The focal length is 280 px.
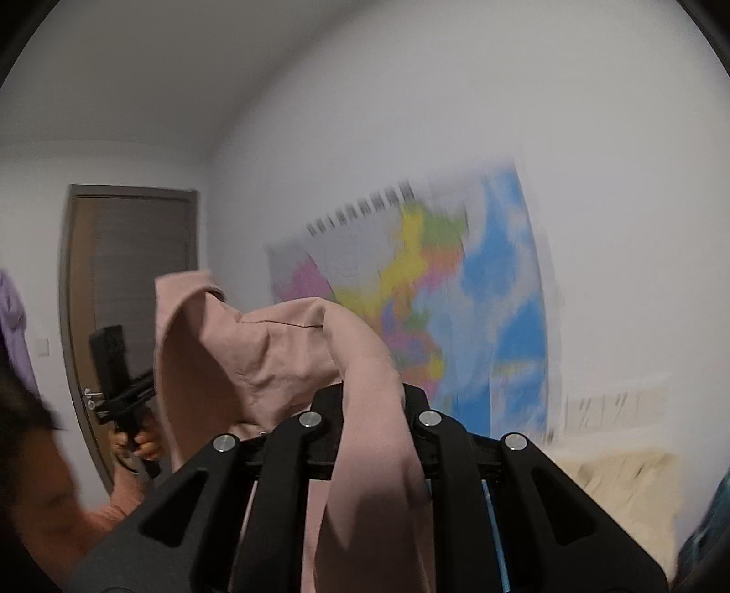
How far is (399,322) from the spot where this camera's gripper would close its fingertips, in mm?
527

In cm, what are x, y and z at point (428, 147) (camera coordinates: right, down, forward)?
(14.9, -35.6, 58.8)

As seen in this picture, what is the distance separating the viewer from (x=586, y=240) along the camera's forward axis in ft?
1.317

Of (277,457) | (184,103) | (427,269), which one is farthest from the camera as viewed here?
(184,103)

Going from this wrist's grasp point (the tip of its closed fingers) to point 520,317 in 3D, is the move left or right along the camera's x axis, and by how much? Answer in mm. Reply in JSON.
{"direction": "right", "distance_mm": 297}

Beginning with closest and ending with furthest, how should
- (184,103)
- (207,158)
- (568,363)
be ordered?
(568,363), (184,103), (207,158)

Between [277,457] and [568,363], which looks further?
[568,363]

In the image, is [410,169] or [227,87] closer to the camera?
[410,169]

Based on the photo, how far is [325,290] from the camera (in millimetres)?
806

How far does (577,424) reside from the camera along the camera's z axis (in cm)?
39.6

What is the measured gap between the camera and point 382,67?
2.157 feet

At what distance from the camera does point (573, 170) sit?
39.8 cm

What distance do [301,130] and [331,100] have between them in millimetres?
165

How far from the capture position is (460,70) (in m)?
0.518

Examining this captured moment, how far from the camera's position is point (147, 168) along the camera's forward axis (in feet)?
4.071

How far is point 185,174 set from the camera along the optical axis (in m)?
1.440

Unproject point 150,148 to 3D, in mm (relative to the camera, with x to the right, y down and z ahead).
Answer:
(-1428, -982, 1245)

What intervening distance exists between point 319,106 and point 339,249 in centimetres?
56.1

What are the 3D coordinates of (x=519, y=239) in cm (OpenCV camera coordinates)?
(29.9, -11.0, 47.7)

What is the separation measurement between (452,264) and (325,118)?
0.670 m

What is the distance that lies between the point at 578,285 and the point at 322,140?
833 mm

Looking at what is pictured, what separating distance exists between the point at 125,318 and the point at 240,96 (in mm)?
1400

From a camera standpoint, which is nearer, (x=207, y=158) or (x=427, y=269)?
(x=427, y=269)

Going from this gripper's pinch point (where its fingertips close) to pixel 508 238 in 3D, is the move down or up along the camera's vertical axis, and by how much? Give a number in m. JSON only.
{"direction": "up", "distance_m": 0.150}

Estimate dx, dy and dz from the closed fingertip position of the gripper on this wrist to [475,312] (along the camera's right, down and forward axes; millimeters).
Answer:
(219, -5, 405)

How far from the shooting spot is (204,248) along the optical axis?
146.5 cm

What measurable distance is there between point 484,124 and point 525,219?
24.0 cm
